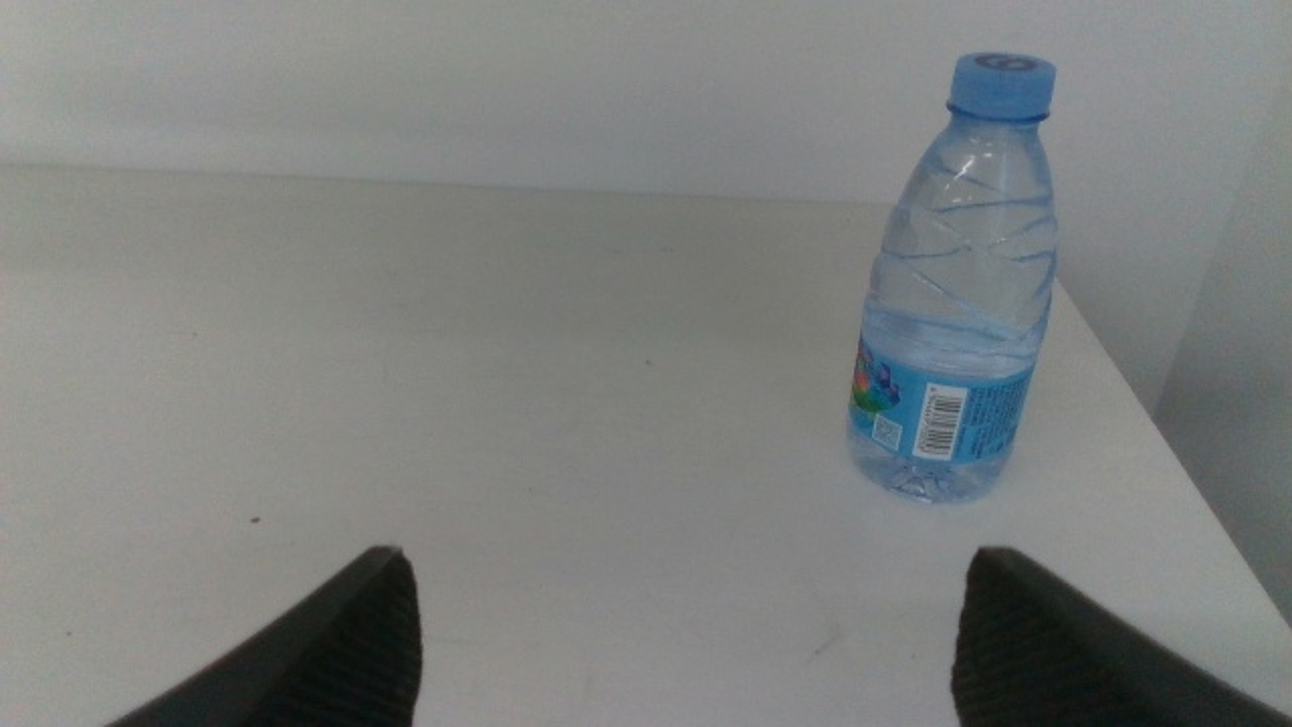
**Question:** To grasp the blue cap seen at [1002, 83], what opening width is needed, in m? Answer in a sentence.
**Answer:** The blue cap seen at [1002, 83] has a width of 0.030 meters.

